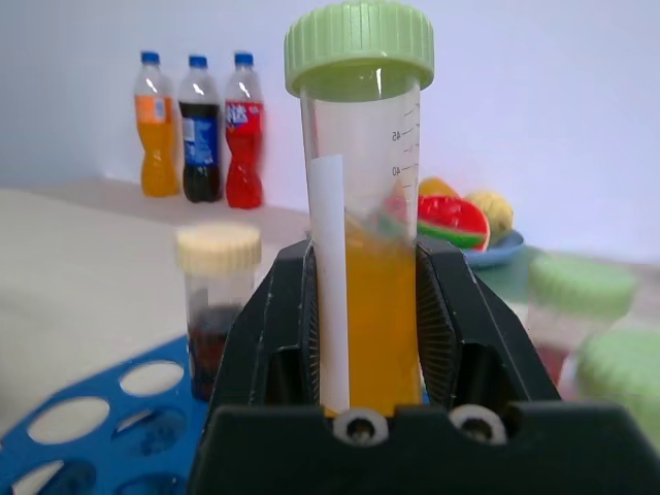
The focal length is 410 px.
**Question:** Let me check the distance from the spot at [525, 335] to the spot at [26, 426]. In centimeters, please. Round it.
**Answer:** The spot at [525, 335] and the spot at [26, 426] are 18 centimeters apart.

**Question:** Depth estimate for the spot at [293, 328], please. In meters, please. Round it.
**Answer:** The spot at [293, 328] sits 0.07 meters from the camera.

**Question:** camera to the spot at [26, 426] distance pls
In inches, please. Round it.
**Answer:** From the viewpoint of this photo, the spot at [26, 426] is 6 inches away.

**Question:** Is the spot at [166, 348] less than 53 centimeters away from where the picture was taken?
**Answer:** Yes

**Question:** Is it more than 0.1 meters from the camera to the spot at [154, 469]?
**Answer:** Yes

